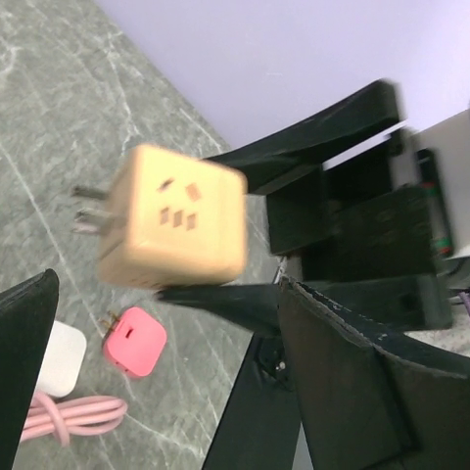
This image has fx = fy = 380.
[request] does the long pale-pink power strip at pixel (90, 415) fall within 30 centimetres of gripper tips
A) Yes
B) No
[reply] A) Yes
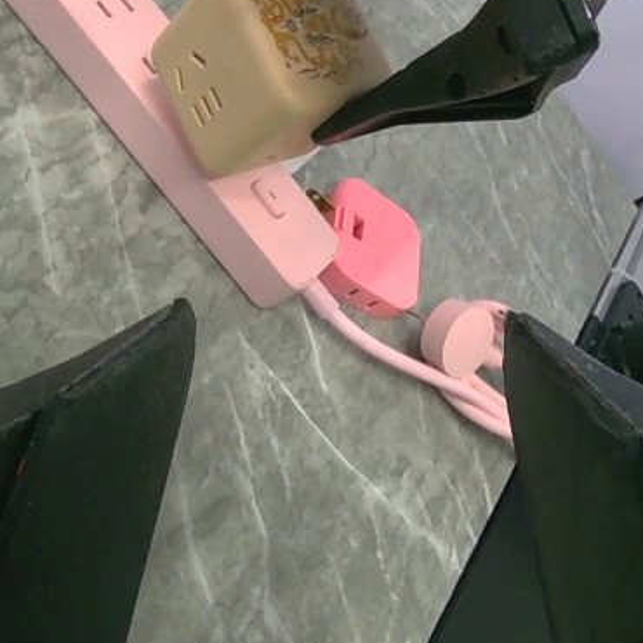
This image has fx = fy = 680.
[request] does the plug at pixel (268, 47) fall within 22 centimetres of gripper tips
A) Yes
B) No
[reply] A) Yes
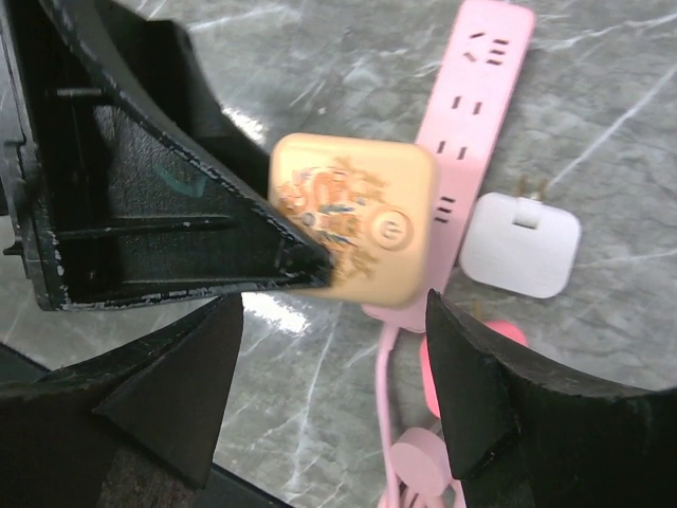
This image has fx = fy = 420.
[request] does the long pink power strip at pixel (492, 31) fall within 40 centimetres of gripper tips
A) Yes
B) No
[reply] A) Yes
